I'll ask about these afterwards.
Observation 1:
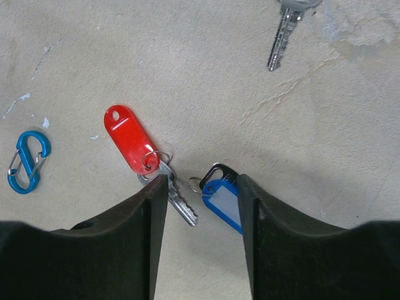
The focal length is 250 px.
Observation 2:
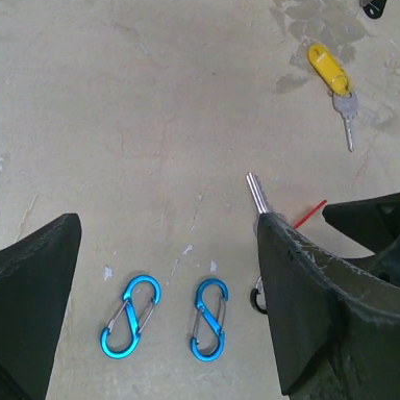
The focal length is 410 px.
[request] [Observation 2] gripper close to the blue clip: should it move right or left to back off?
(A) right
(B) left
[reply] (A) right
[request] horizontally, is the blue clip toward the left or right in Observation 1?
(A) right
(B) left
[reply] (B) left
